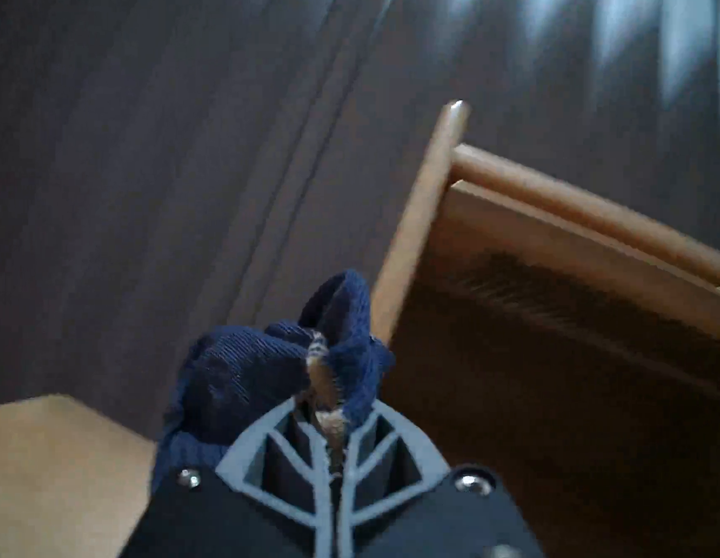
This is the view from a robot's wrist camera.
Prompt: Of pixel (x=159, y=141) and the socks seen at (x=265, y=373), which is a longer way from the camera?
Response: Pixel (x=159, y=141)

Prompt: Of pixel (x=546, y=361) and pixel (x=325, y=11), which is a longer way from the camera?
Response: Pixel (x=325, y=11)

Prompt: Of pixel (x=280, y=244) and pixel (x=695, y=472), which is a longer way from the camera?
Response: Pixel (x=280, y=244)

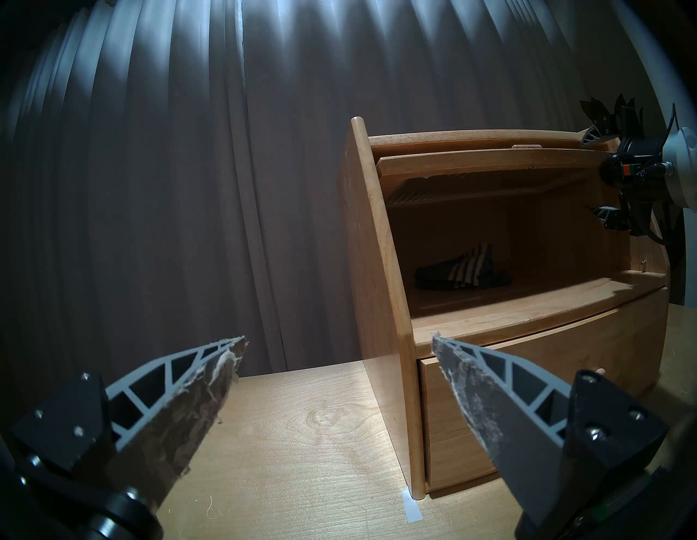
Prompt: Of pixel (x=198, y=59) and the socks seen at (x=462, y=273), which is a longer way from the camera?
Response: Pixel (x=198, y=59)

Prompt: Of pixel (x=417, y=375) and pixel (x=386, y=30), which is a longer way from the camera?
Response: Pixel (x=386, y=30)

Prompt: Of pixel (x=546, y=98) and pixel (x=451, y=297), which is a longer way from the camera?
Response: Pixel (x=546, y=98)

